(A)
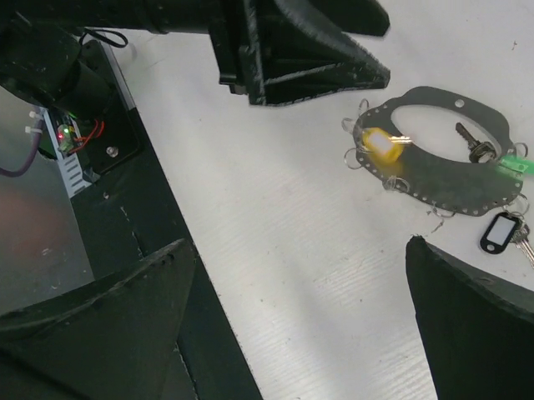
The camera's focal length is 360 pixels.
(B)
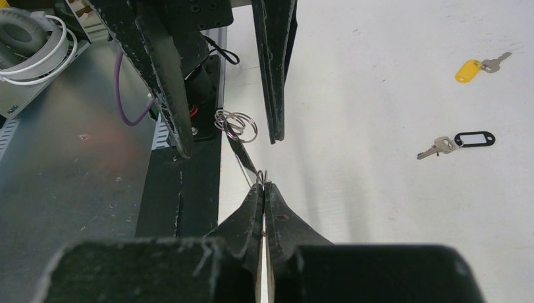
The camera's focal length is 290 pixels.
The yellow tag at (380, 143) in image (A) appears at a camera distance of 37 centimetres.
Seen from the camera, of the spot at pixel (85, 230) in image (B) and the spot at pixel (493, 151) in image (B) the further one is the spot at pixel (85, 230) in image (B).
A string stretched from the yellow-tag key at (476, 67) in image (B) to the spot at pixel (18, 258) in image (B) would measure 76 centimetres.
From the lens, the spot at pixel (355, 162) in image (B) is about 40 centimetres away.
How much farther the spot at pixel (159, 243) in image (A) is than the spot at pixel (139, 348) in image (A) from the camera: 32 centimetres.
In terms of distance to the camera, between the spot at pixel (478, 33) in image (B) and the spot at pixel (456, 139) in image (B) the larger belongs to the spot at pixel (478, 33) in image (B).
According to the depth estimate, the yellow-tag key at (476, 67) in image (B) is 43 centimetres from the camera.
